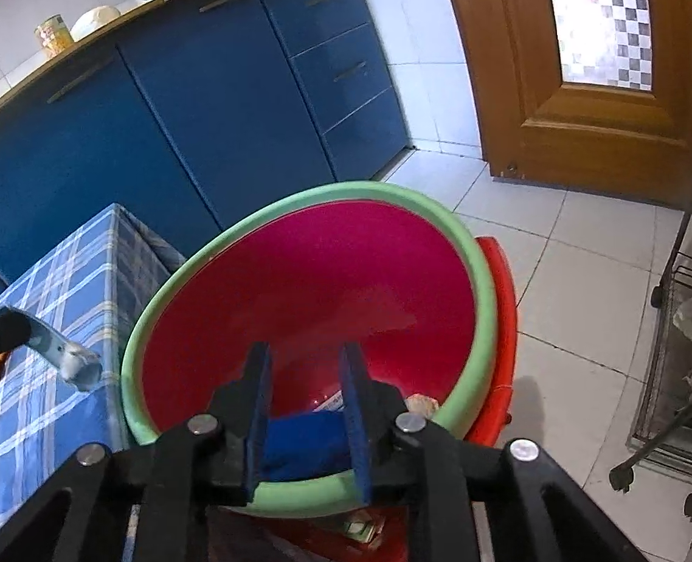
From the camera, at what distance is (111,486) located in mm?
59

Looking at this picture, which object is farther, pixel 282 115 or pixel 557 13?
pixel 282 115

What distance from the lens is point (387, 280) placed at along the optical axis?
328mm

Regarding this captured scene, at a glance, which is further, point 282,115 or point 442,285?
point 282,115

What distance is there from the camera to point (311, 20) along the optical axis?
0.83 m

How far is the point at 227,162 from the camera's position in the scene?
0.81 meters

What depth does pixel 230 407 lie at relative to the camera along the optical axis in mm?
87

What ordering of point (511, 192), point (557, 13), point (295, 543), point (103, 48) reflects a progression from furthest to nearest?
1. point (511, 192)
2. point (557, 13)
3. point (103, 48)
4. point (295, 543)

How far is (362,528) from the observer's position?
329mm

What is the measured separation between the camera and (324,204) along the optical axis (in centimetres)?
30.7

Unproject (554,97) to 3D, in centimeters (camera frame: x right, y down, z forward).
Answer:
(54.2, -44.7, 75.6)

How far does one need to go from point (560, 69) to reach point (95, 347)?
3.361 feet

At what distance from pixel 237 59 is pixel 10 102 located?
518mm

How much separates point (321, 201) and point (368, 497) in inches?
10.40

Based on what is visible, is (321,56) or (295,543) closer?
(295,543)

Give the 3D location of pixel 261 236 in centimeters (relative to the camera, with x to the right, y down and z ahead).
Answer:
(-7.3, -3.8, 31.7)

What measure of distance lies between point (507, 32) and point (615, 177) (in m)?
0.48

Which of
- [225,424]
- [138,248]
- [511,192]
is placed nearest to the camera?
[225,424]

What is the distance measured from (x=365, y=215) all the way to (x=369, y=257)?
0.135 ft

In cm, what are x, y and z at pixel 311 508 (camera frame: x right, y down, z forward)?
(-1.3, 10.3, 14.5)

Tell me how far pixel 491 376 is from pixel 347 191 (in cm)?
18.3

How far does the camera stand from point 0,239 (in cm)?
47.8

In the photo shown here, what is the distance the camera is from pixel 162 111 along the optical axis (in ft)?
2.13
